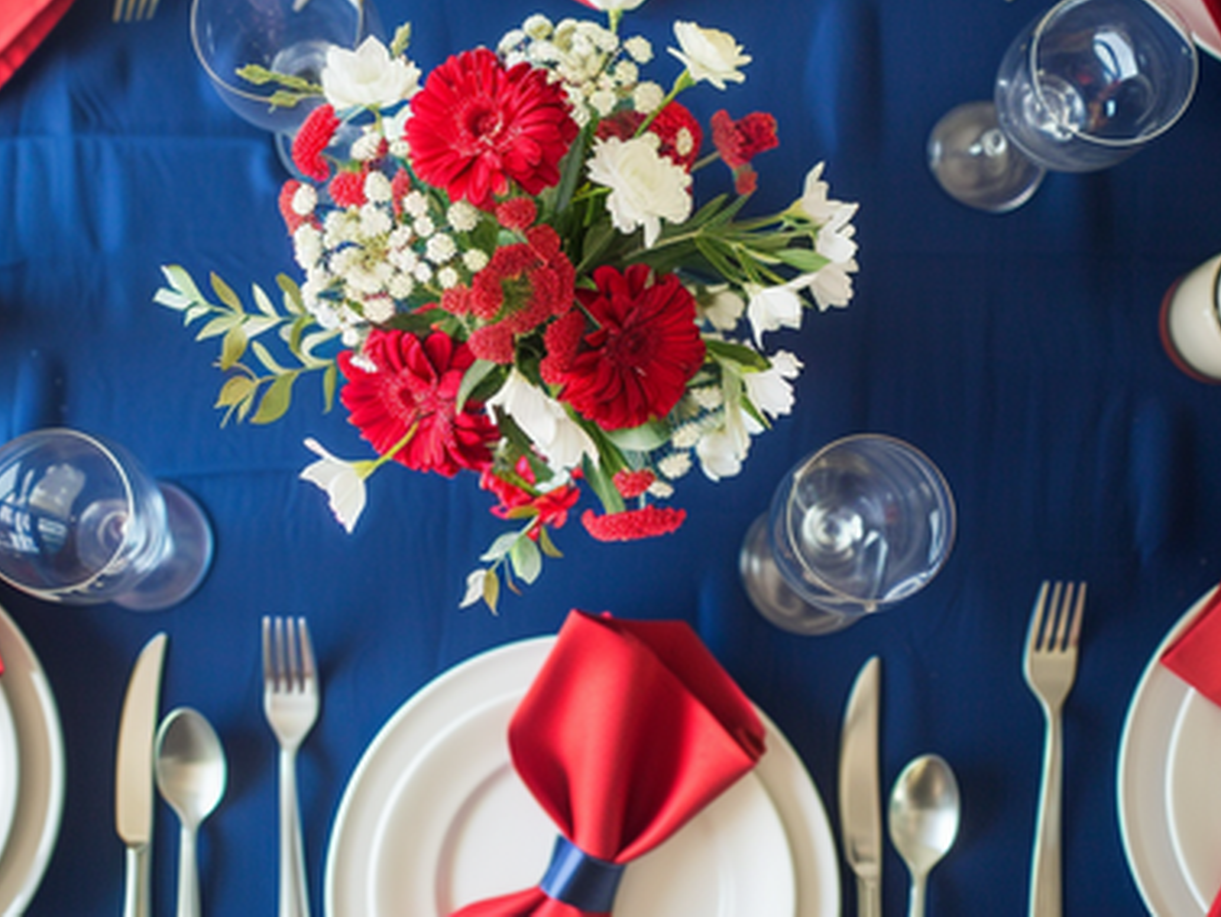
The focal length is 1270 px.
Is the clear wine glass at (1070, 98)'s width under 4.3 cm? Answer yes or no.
no
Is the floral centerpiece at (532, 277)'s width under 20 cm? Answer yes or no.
no
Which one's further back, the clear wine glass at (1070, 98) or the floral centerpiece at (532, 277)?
the clear wine glass
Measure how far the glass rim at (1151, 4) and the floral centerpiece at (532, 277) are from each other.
approx. 42 cm
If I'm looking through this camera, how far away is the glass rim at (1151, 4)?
approx. 68 cm
